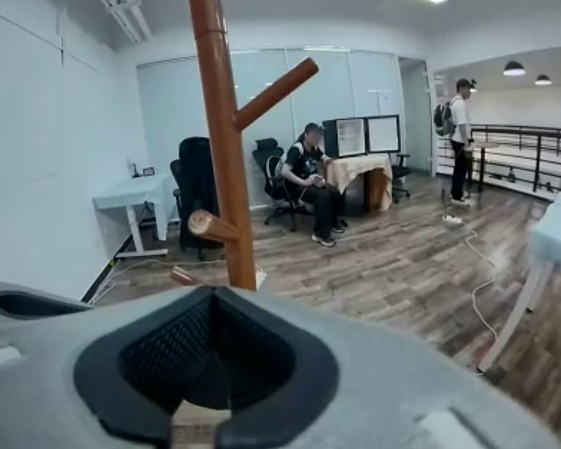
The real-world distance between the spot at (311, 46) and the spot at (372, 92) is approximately 4.3 feet.
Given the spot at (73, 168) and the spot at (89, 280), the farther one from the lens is the spot at (89, 280).
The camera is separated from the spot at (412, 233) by 7.8 feet.
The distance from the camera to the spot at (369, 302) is 5.1 feet.
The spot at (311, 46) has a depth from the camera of 8.6 feet.
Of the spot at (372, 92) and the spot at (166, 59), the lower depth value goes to the spot at (166, 59).
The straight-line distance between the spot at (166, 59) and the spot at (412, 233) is 11.9 feet.
